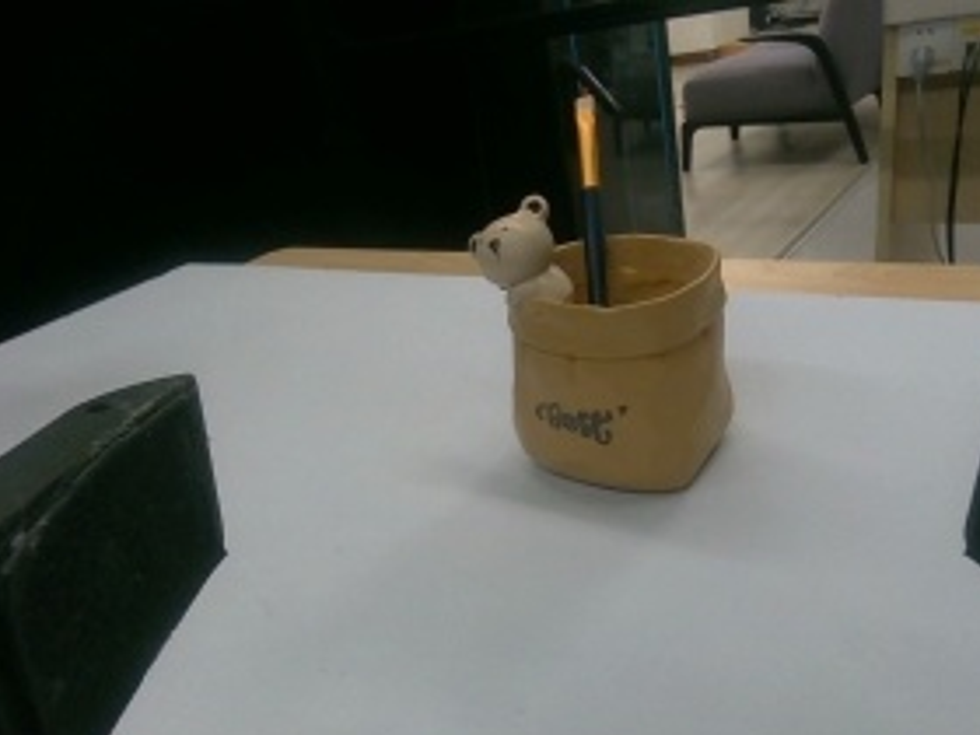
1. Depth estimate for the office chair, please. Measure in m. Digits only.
3.14
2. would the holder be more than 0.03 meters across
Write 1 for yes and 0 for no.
1
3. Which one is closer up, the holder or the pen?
holder
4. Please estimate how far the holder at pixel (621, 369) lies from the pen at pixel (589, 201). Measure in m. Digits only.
0.08
